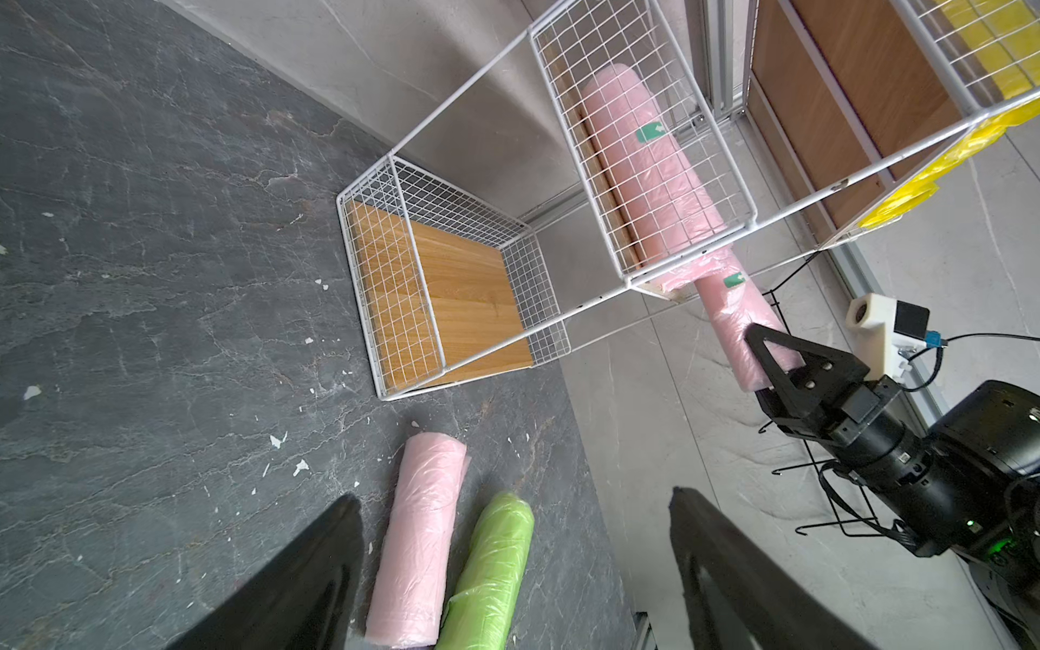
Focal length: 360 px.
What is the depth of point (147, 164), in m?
0.242
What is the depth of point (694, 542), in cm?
8.2
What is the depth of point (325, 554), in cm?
7.5
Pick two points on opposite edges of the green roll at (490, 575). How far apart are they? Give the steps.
Physical size ≈ 5.2 cm
Endpoints: (464, 568), (520, 584)
Apparent size = sqrt((520 - 464)^2 + (584 - 568)^2) = 58 px
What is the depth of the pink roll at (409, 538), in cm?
27.6
